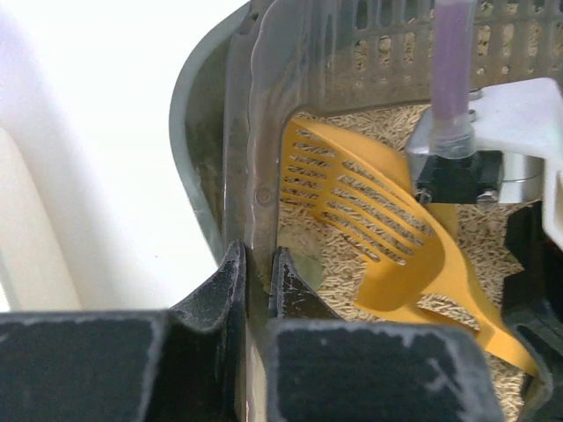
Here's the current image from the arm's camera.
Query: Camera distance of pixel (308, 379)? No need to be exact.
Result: Approx. 3 cm
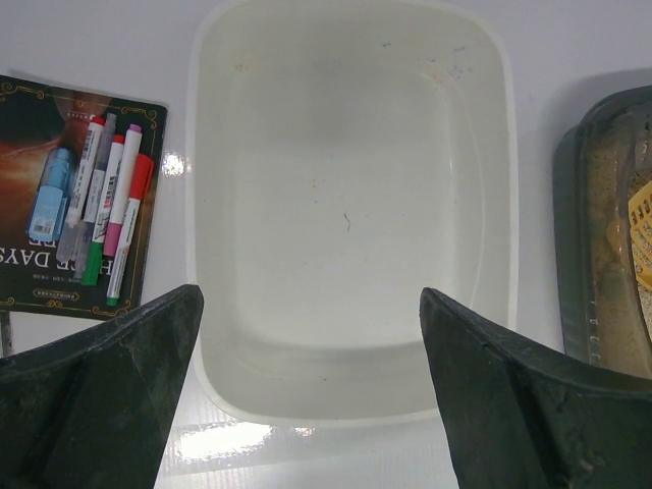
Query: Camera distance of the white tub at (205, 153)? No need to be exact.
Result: Approx. 34 cm
